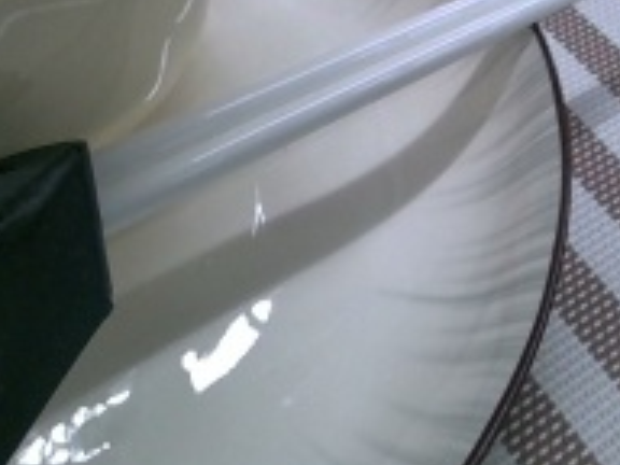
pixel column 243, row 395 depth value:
0.114 m
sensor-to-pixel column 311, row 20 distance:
0.151 m
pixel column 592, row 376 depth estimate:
0.118 m
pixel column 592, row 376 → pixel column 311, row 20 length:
0.092 m
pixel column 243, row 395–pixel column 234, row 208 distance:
0.035 m
